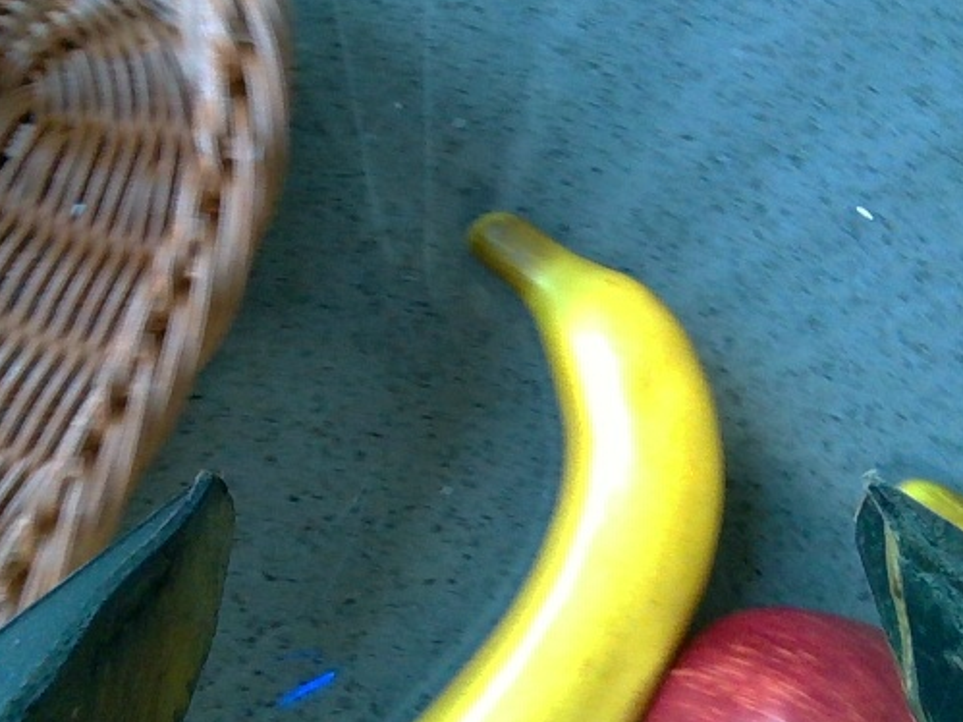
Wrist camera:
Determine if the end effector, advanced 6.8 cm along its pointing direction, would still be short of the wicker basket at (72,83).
Yes.
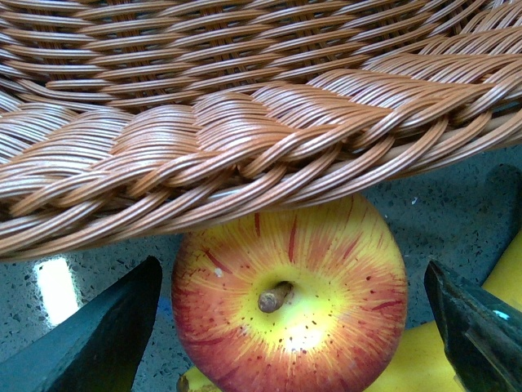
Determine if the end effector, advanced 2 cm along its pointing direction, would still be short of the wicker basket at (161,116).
Yes.
